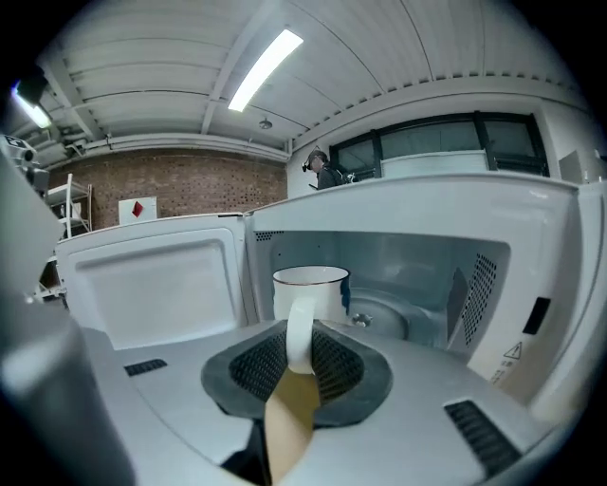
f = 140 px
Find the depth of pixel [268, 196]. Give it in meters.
I'd say 3.026 m.
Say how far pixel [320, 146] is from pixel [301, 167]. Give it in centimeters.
Best guess: 60.8 cm.
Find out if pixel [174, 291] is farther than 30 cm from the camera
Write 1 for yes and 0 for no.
0
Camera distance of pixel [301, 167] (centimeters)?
The camera is 289.2 cm from pixel [301, 167].
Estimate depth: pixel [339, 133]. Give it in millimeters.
Roughly 2096 mm from the viewpoint.
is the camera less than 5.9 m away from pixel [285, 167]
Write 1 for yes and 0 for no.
1
